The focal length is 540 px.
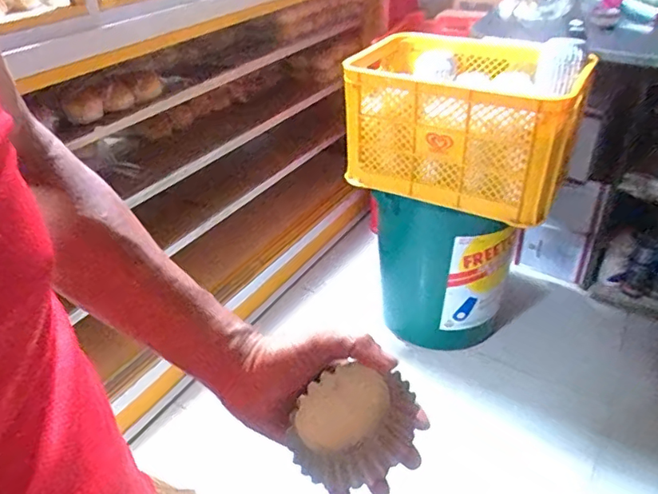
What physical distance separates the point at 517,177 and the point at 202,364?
0.901 metres

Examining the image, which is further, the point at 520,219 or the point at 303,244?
the point at 303,244

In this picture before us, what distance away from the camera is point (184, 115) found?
5.603 feet

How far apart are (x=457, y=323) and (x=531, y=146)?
2.081 ft

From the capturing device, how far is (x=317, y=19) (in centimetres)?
164.4

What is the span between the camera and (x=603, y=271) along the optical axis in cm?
178.8

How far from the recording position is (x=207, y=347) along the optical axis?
403mm

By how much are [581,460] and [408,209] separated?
30.88 inches

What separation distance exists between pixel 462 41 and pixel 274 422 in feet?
3.982

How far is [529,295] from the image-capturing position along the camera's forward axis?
181.1 centimetres

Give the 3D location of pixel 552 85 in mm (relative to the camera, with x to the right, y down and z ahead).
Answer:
(514, -370, 1251)

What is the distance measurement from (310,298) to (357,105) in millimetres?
813

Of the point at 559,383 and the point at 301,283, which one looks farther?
the point at 301,283

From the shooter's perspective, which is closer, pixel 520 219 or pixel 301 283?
pixel 520 219

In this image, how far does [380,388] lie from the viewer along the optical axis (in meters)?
0.406

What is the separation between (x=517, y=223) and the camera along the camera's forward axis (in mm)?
1187

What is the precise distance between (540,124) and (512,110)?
5.9cm

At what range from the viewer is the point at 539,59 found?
3.870ft

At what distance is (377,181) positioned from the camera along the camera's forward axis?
131.0 cm

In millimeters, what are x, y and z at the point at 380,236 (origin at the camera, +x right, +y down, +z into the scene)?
(151, -32, 1595)

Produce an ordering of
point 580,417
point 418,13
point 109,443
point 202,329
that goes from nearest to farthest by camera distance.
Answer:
point 109,443
point 202,329
point 580,417
point 418,13

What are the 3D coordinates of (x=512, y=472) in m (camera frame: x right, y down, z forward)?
(0.501, 0.614, 1.488)

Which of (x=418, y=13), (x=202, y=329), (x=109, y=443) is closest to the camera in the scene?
(x=109, y=443)
